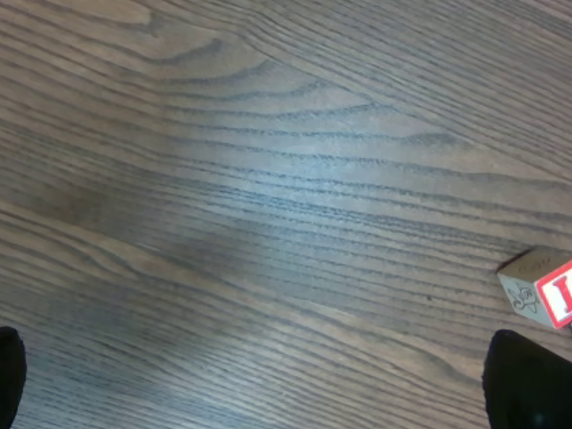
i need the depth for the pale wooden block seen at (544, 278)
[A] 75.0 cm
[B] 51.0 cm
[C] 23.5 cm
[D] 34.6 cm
C
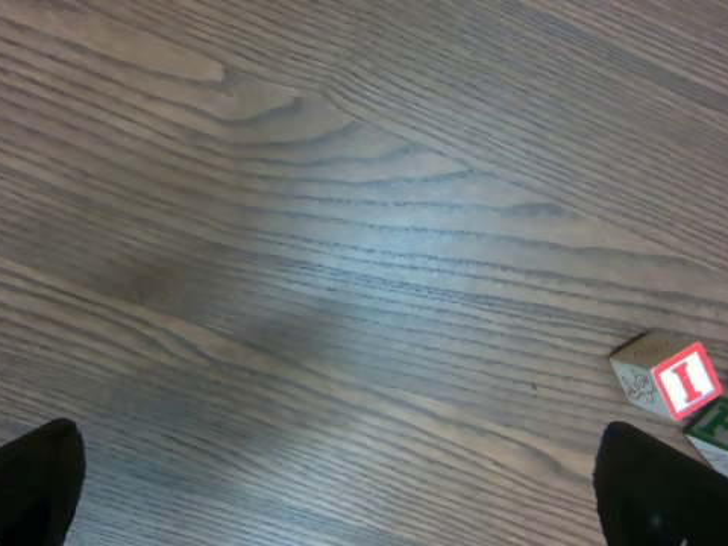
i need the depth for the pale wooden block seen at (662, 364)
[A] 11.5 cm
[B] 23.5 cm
B
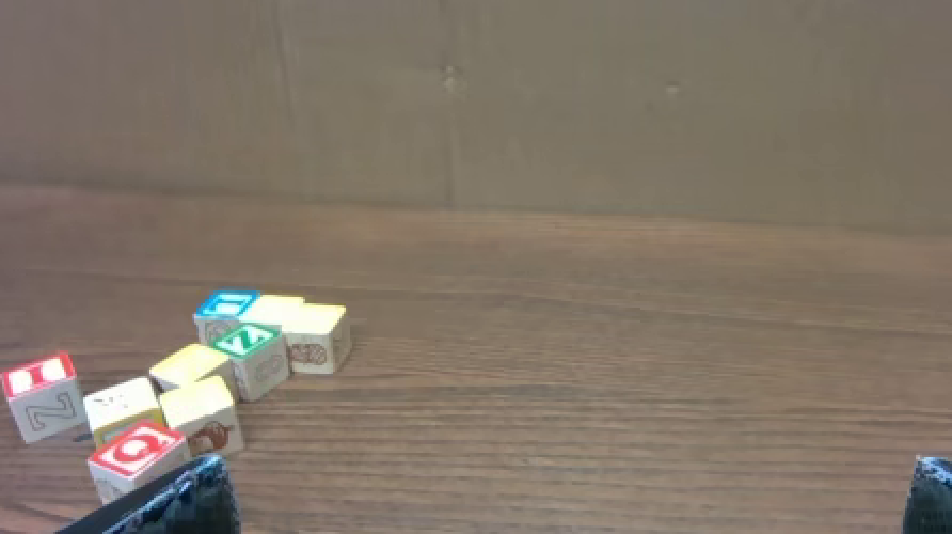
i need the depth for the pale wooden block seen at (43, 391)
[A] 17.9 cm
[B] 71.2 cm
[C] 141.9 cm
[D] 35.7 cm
D
